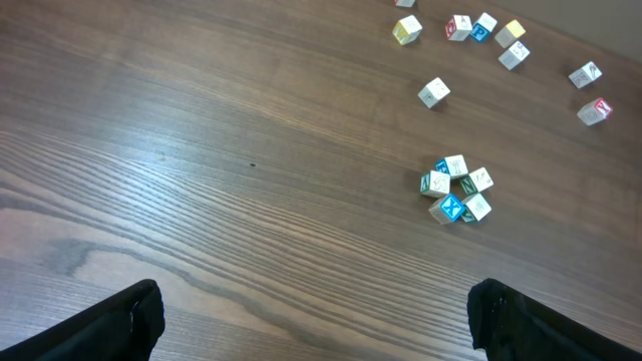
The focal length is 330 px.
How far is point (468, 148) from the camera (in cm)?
51.5
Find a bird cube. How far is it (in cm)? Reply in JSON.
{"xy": [408, 28], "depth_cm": 52.2}
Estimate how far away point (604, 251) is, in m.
0.509
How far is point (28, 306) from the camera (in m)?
0.355
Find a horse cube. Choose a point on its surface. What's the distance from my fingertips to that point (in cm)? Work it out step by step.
Where the fingertips would meet: pixel (318, 296), depth ≈ 9.5 cm
Horse cube: pixel (451, 165), depth ≈ 46.6 cm
Forward = object depth − fingertip depth = 46.6 − 9.5 = 37.1 cm
Right of the fingertips ≈ 18.7 cm
Down from the fingertips ≈ -5.6 cm
Distance = √(forward² + right² + down²) = √(37.1² + 18.7² + (-5.6)²) = 41.9 cm
